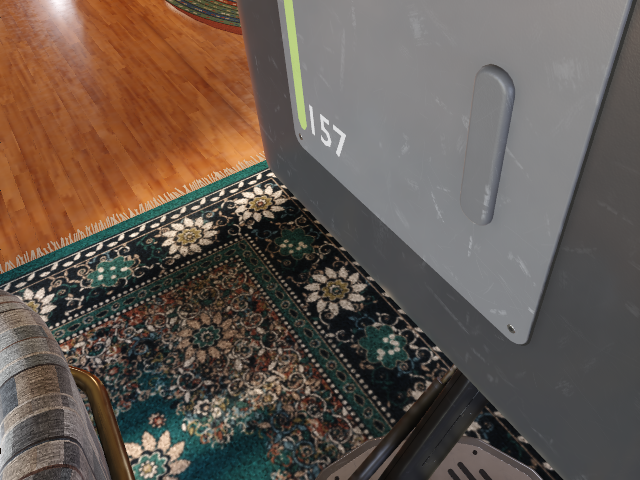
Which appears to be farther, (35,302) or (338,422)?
(35,302)

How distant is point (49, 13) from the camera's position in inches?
124.91

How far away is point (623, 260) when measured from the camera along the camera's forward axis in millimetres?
150

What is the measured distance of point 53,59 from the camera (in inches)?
109.35

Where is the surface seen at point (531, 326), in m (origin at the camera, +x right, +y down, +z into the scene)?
(0.072, 0.030, 0.197)

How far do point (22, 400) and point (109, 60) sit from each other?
2.55m

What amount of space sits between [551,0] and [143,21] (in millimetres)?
3219

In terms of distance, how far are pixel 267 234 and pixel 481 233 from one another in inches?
63.86

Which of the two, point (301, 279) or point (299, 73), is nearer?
point (299, 73)

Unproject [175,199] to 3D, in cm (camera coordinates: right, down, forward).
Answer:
(-49.2, -13.8, 195.9)

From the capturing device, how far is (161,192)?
2.00 meters

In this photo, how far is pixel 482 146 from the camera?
17.2cm

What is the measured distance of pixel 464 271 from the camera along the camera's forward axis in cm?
21.8

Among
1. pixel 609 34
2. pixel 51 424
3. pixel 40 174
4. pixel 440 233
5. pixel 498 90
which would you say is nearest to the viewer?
pixel 609 34

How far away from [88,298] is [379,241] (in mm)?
1575

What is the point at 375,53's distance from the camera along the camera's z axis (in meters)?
0.21

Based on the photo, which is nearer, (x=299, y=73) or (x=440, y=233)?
(x=440, y=233)

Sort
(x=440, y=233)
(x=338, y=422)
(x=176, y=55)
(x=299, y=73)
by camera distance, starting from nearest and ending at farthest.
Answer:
1. (x=440, y=233)
2. (x=299, y=73)
3. (x=338, y=422)
4. (x=176, y=55)

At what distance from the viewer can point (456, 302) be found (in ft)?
0.78

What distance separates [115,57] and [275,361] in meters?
1.93

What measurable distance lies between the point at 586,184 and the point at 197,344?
1.47 m

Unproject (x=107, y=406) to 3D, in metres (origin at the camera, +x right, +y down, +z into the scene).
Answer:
(-0.270, 0.212, 0.732)

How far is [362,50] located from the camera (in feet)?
0.70
